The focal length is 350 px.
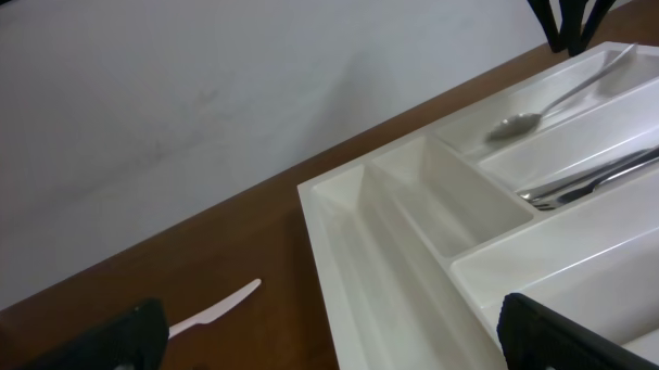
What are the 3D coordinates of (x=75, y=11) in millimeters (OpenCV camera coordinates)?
(-348, -238, 488)

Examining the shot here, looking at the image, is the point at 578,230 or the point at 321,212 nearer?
the point at 578,230

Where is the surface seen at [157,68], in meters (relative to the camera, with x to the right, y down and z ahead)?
(-0.258, -0.174, 0.533)

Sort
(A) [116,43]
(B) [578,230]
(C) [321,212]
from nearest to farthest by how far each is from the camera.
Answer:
(B) [578,230]
(C) [321,212]
(A) [116,43]

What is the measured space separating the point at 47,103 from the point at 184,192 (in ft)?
0.75

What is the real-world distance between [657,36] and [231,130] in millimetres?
659

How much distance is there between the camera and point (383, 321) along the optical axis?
296 mm

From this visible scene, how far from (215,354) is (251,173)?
1.116 feet

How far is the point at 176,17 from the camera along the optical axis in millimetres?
513

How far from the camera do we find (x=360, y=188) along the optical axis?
1.442 ft

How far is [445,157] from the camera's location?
15.54 inches

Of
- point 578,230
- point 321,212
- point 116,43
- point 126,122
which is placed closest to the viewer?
point 578,230

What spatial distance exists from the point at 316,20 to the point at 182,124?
26.8 centimetres

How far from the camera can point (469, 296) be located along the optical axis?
227mm

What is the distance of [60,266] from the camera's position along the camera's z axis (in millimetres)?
614

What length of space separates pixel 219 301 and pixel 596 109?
0.45 metres

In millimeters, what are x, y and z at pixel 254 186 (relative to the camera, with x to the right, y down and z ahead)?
(-134, 2, 634)

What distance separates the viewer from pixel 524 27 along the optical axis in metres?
0.63

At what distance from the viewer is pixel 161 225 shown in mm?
624

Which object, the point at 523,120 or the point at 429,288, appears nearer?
the point at 429,288

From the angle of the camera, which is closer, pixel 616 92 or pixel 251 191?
pixel 616 92

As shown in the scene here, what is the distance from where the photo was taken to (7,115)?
51.7cm

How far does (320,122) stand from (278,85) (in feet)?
0.31
